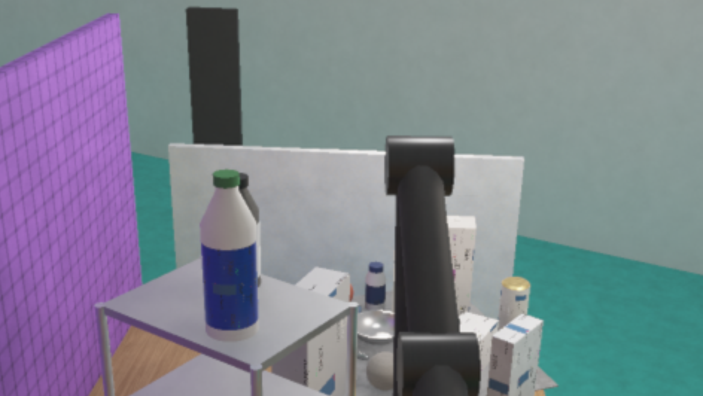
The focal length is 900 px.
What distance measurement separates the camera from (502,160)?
6.716ft

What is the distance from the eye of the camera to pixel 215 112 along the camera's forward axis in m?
2.846

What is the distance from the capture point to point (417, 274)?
3.266ft

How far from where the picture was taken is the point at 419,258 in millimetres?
1008

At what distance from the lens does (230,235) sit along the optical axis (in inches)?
40.09

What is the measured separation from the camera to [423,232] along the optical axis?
1.026 m

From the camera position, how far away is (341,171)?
208.1 centimetres

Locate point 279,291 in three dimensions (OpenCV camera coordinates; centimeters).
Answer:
(-9.6, 12.4, 119.6)

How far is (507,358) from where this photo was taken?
136.9cm

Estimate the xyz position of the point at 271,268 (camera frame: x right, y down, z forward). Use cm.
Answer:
(-19.3, 17.2, 217.8)

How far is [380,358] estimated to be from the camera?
5.014 ft

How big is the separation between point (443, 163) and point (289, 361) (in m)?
0.457

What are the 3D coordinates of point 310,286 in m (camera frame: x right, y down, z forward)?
(-0.065, 0.141, 1.421)
